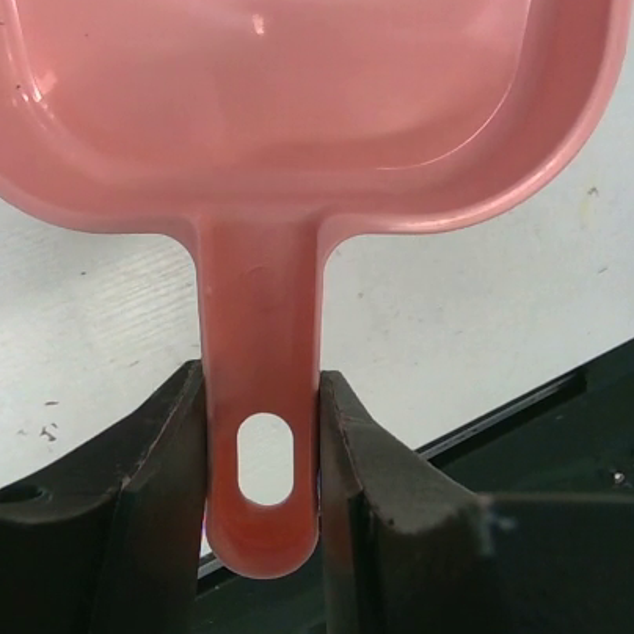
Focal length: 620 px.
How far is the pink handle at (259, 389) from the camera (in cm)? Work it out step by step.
Real span ≈ 8.0 cm
Edges: (259, 218), (259, 576)
Apparent span = 576 - 218 = 358 px
Distance = focal length × real span / apparent span = 620 × 8.0 / 358 = 13.9 cm
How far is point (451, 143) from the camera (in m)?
0.14
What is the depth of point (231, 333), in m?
0.13
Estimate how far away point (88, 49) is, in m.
0.14
